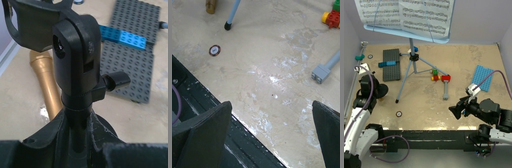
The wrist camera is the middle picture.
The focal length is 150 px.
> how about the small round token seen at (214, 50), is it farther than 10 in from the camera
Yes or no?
Yes.
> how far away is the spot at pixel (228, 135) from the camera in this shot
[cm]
Depth: 38.5 cm.
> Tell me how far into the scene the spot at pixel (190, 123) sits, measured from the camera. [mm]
The spot at pixel (190, 123) sits about 95 mm away.
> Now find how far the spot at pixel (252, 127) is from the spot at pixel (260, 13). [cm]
35.0 cm or so.
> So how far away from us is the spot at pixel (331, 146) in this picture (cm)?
Looks like 9.4 cm.
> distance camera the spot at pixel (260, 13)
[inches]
The camera is 19.1 in from the spot at pixel (260, 13).
